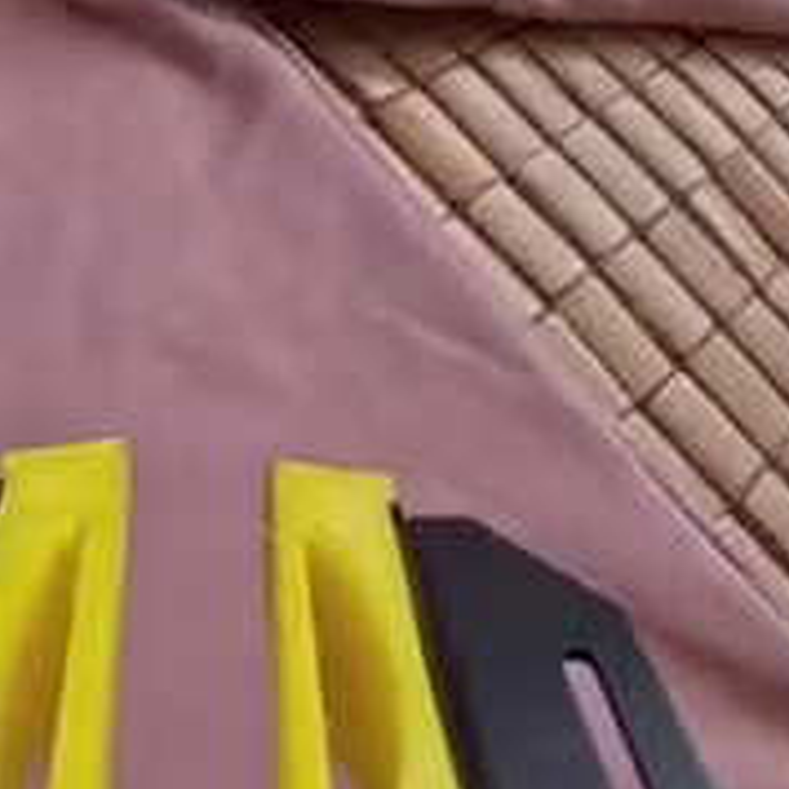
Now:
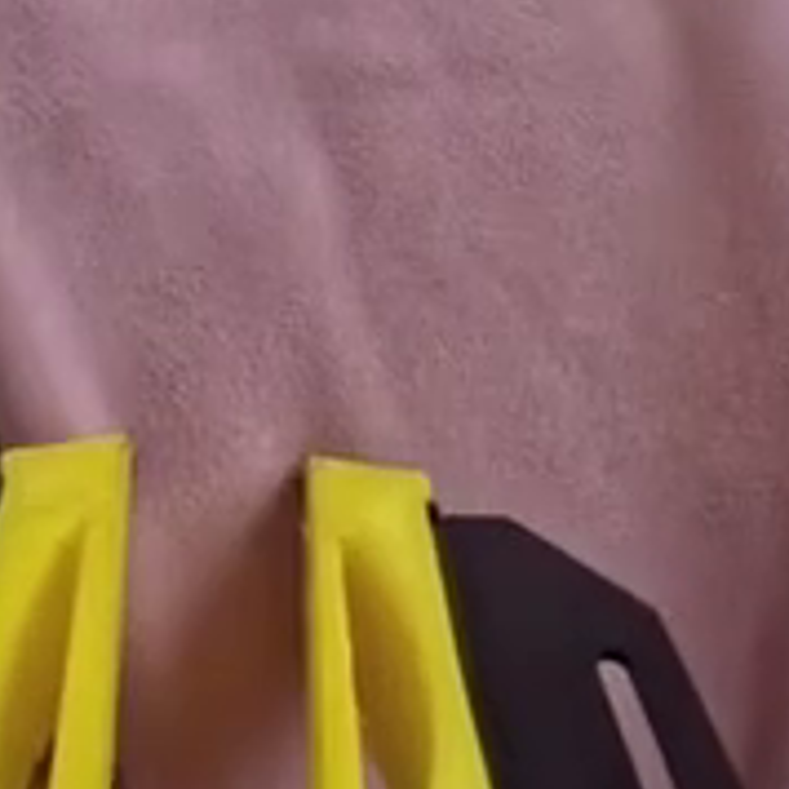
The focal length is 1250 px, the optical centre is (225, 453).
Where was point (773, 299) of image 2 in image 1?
out of view
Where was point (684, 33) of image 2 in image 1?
out of view
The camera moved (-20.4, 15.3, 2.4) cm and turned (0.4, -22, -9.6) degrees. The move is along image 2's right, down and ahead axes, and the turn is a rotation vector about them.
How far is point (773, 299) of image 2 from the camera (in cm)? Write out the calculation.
Match in image 1: out of view, so can't triangulate
Estimated depth ~ 18.8 cm
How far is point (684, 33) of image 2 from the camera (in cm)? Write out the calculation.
Match in image 1: out of view, so can't triangulate
Estimated depth ~ 20.8 cm
